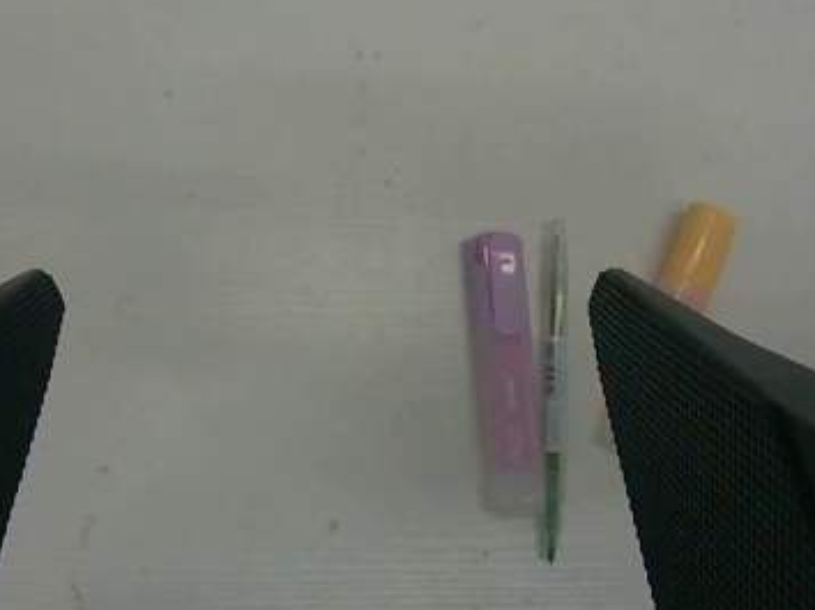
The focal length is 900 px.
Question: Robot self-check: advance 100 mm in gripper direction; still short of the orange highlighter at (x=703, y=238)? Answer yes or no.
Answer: Yes.

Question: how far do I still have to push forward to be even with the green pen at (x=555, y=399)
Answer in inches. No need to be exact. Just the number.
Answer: 4

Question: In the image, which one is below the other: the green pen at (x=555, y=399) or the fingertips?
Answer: The green pen at (x=555, y=399).

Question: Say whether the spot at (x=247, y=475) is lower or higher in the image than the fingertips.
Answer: Lower.

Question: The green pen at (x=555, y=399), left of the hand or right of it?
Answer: right

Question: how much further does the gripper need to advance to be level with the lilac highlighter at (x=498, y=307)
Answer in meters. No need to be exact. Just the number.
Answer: 0.13

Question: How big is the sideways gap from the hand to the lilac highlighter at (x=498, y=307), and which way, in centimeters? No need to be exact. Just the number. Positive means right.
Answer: +7

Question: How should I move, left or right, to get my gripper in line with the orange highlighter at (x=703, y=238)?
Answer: right

